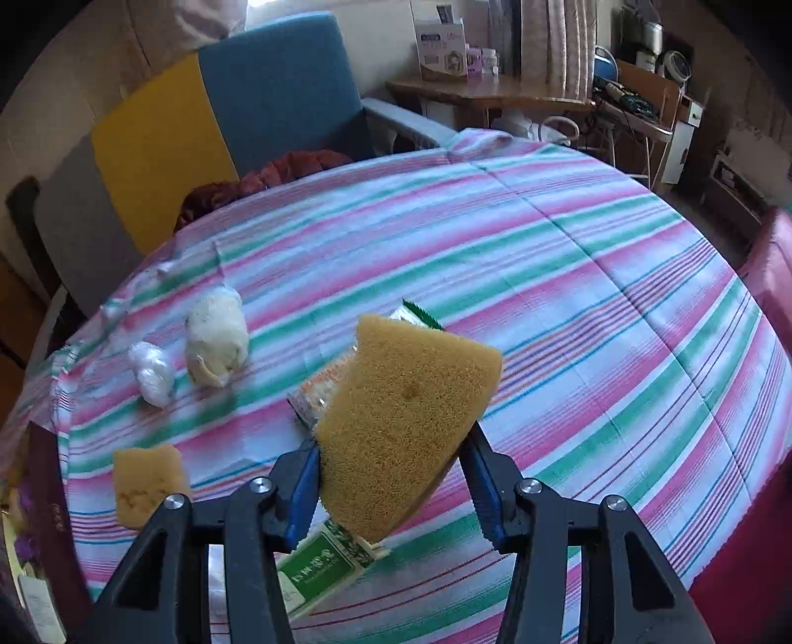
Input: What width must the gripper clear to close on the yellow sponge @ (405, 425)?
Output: 1.8 inches
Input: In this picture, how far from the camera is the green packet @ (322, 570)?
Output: 4.4 inches
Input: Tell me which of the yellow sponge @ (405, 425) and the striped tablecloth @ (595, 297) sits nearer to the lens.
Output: The yellow sponge
